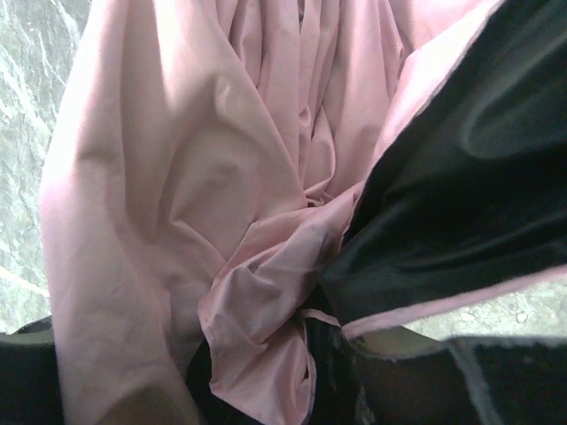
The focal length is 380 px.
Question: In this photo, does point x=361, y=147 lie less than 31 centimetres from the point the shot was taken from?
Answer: yep

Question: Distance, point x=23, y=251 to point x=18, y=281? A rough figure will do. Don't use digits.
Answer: two centimetres

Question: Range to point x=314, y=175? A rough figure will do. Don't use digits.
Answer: thirteen centimetres

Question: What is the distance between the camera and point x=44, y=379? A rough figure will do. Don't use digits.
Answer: three centimetres

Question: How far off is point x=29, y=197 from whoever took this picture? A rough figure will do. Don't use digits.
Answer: nineteen centimetres

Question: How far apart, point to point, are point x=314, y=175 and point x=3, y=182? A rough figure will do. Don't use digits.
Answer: seventeen centimetres

